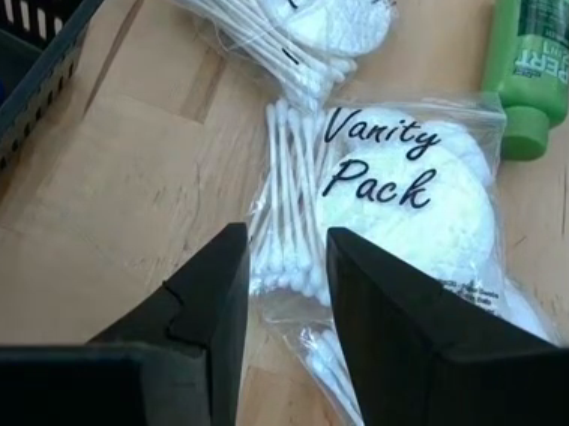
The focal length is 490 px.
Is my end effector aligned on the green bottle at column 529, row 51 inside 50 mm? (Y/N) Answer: N
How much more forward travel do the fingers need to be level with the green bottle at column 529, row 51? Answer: 0.120 m
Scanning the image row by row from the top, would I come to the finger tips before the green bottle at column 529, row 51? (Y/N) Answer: N
